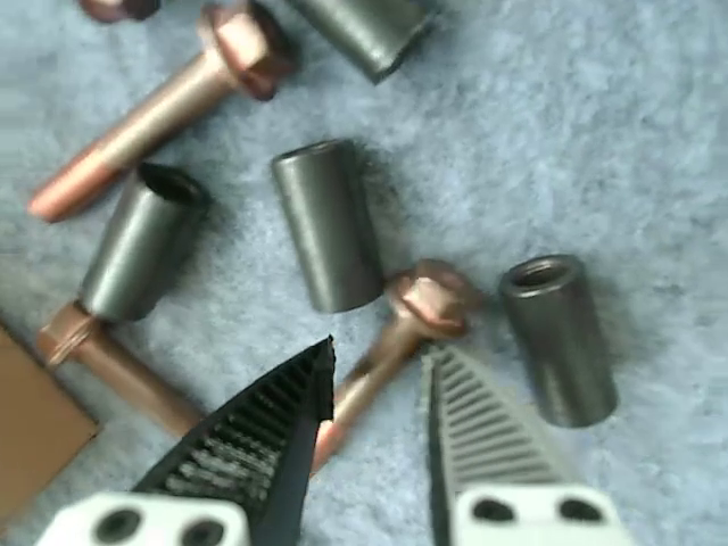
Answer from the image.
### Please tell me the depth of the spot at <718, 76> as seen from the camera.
9.8 centimeters

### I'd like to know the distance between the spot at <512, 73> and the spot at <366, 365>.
7.3 centimeters

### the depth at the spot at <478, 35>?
10.2 centimeters

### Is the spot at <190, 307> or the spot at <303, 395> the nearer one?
the spot at <303, 395>

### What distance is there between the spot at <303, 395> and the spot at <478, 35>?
8.1 centimeters

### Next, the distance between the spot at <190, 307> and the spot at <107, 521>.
7.1 centimeters

